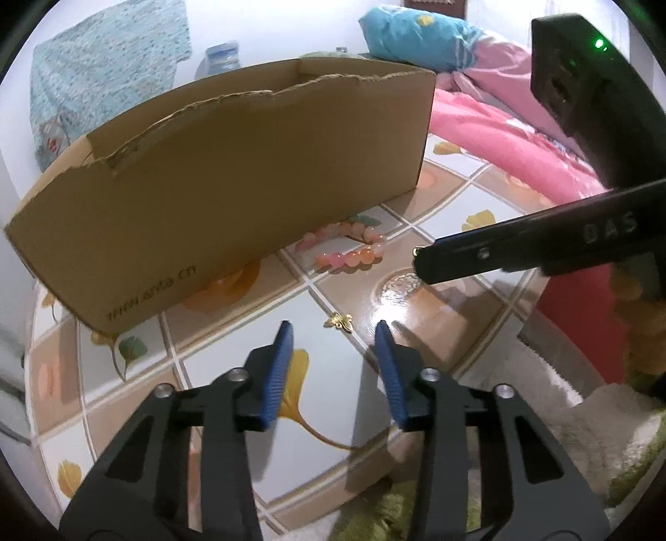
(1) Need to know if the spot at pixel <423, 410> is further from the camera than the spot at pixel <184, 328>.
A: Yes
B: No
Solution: B: No
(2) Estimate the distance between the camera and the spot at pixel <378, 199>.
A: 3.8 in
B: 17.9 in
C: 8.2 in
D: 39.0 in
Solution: C: 8.2 in
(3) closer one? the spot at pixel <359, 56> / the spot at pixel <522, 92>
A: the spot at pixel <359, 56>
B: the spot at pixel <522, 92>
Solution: B: the spot at pixel <522, 92>
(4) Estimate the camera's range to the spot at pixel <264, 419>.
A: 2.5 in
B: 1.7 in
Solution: A: 2.5 in
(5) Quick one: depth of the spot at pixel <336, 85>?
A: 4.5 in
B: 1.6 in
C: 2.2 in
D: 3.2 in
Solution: A: 4.5 in
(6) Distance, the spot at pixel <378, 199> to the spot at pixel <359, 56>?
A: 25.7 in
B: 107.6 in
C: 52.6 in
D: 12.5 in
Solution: A: 25.7 in
